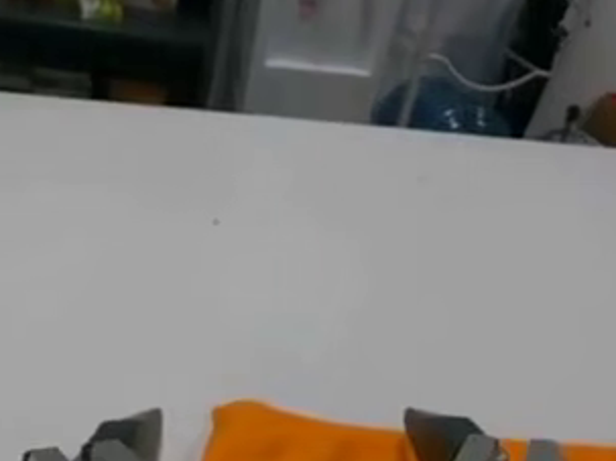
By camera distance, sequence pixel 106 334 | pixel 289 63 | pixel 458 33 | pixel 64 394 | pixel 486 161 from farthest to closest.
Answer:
pixel 458 33 → pixel 289 63 → pixel 486 161 → pixel 106 334 → pixel 64 394

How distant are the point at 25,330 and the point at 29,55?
1.545 meters

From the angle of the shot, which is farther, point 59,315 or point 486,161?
point 486,161

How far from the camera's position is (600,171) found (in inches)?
18.63

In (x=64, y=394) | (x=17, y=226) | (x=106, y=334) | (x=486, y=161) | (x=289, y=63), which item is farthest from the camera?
(x=289, y=63)

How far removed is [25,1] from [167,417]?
143.7 centimetres

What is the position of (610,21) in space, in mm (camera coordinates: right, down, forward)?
(810, -560, 1906)

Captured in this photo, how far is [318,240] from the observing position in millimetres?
336

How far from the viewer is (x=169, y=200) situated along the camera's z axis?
340mm

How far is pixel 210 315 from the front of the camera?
27.6 centimetres

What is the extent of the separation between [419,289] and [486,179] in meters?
0.134

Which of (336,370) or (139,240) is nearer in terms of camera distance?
(336,370)

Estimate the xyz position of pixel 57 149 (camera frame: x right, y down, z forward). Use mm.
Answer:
(-136, -44, 356)

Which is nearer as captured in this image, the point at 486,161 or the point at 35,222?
the point at 35,222

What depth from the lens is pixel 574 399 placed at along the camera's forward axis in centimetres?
28.1

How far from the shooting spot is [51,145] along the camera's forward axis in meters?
0.358

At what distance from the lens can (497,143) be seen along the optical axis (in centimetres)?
47.6

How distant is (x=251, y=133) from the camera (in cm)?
41.6

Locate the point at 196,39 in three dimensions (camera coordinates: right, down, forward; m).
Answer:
(-0.243, -0.406, 1.445)

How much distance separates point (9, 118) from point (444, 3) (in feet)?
5.186

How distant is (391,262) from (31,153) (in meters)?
0.197

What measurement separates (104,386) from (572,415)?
0.184m

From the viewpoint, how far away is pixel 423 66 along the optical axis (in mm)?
1793
